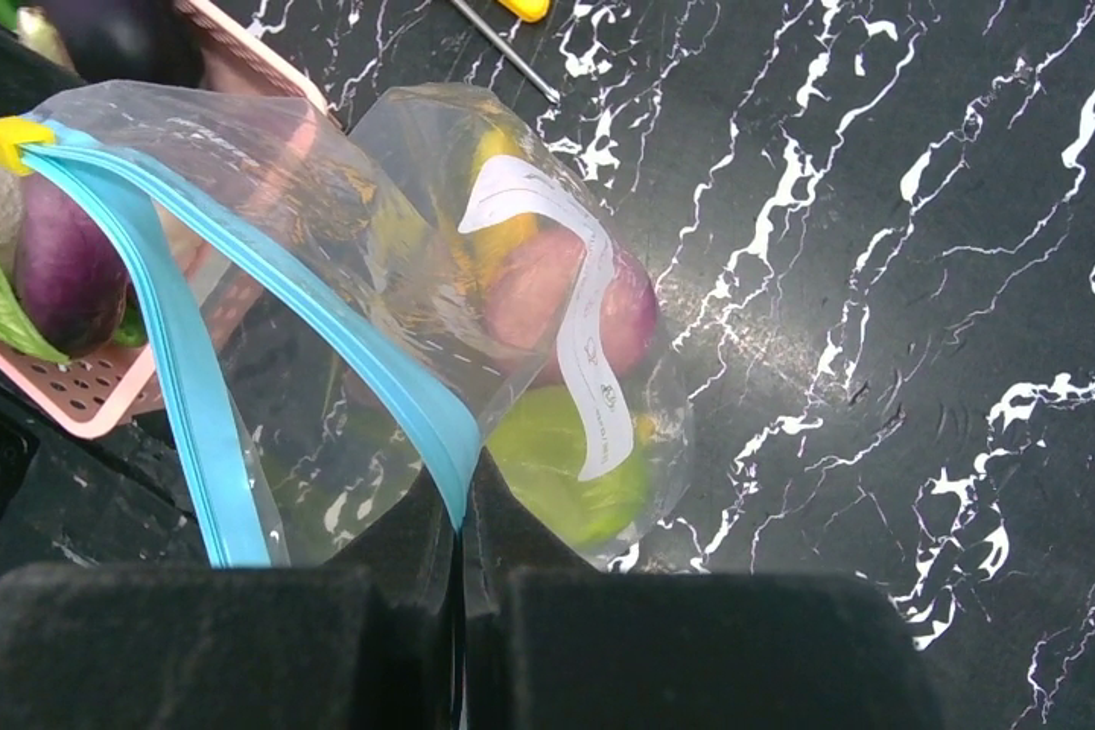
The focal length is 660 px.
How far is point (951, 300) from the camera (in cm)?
33.3
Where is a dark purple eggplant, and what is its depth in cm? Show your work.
Pixel: (70, 272)
Endpoints: (25, 218), (111, 338)
Size in the image = √((111 - 25)² + (338 - 218)²) = 148 px
Physical size ≈ 6.6 cm
Distance = focal length × physical size / size in the image = 660 × 6.6 / 148 = 29.4 cm
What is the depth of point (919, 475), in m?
0.338
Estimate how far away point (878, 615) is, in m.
0.033
